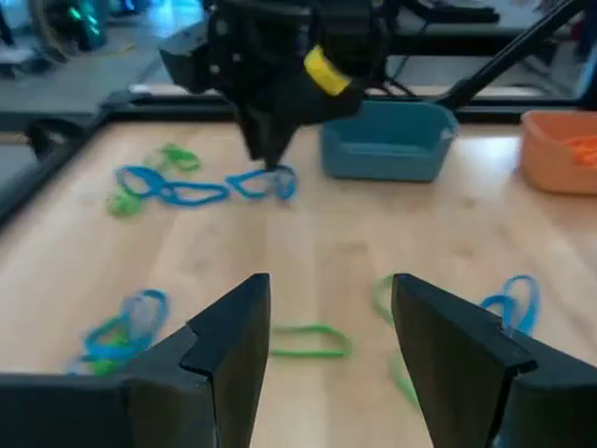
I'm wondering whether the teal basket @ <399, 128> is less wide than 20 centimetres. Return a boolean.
True
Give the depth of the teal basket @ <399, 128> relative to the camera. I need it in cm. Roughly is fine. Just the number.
50
